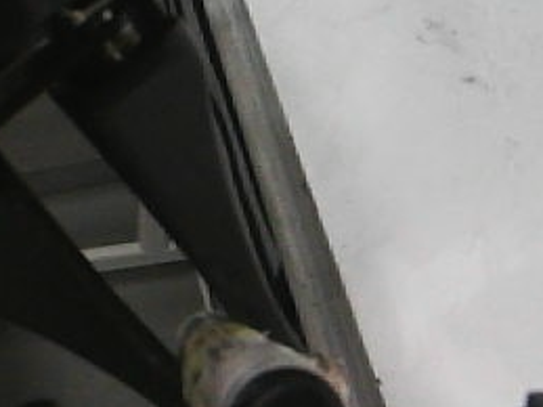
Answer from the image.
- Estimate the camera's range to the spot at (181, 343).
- approx. 186 mm
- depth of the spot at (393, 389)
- approx. 315 mm
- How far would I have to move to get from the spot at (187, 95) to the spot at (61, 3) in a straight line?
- approx. 24 mm
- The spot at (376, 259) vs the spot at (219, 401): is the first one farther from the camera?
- yes
